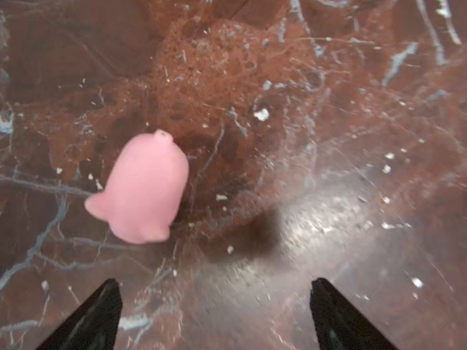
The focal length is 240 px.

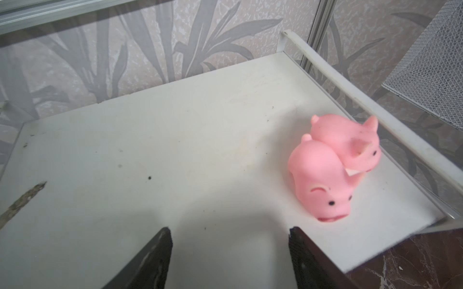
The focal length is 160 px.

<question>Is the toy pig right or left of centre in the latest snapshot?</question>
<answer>right</answer>
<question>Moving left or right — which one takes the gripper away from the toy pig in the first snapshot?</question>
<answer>right</answer>
